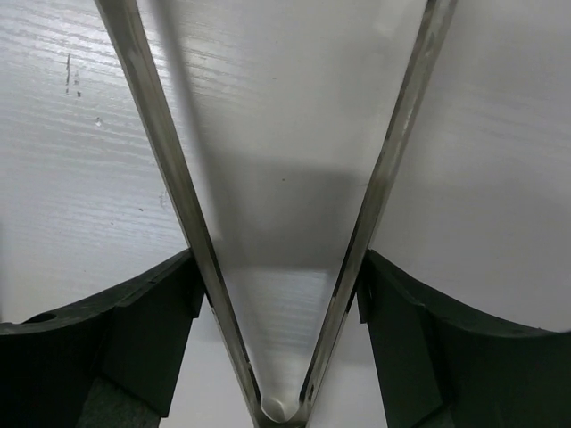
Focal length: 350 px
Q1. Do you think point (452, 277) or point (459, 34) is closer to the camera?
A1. point (459, 34)

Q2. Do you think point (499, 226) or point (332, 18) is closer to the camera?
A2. point (332, 18)

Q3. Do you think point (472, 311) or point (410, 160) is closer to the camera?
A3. point (472, 311)

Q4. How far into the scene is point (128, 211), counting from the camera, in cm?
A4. 14.5 cm

